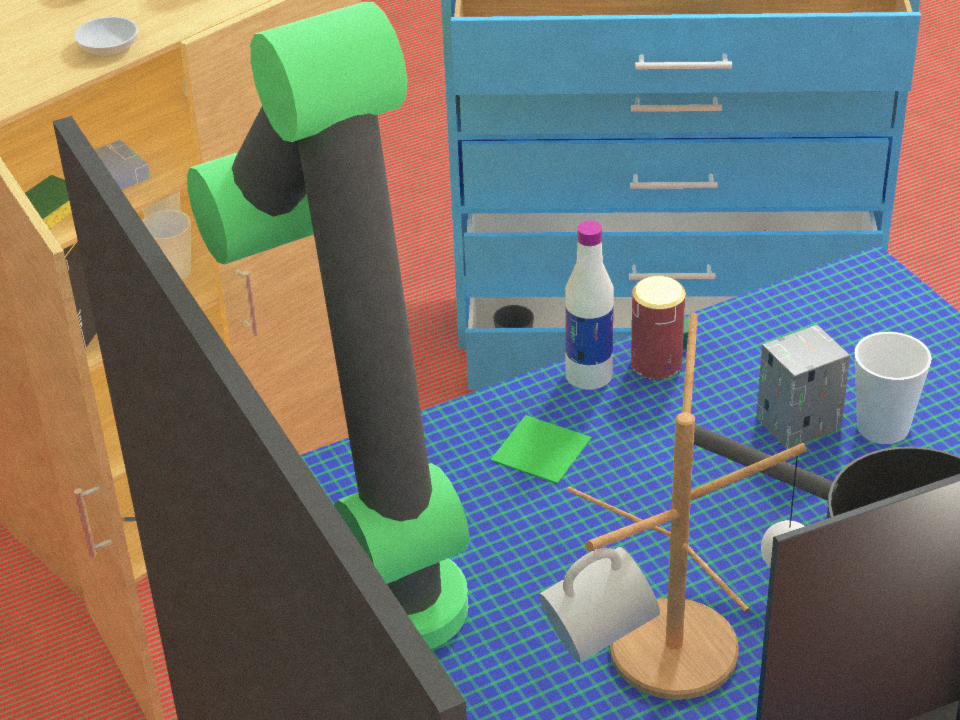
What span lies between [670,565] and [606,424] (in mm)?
408

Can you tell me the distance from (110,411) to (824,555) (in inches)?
69.91

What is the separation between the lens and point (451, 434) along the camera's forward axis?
91.26 inches

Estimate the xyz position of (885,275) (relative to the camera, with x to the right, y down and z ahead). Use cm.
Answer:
(55.3, -11.5, 254.0)

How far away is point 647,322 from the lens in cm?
232.7

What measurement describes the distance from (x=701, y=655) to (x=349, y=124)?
2.316 ft

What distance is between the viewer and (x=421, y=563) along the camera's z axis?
1.982 m

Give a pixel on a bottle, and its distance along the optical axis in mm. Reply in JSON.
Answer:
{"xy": [589, 313], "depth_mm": 2298}

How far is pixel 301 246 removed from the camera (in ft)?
9.956

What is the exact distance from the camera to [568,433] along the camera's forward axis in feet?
7.573

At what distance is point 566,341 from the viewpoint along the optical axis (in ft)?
7.725

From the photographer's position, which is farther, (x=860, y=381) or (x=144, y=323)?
(x=860, y=381)

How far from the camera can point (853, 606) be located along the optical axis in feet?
5.484

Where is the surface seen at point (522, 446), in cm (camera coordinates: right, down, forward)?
(5.2, 10.6, 229.2)

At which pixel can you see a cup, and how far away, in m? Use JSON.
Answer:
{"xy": [889, 384], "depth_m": 2.203}

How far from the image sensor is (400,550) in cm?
195.5

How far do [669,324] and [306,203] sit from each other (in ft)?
2.033

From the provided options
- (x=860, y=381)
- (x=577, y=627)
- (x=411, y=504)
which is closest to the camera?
(x=577, y=627)

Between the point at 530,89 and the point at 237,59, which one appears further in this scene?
the point at 530,89
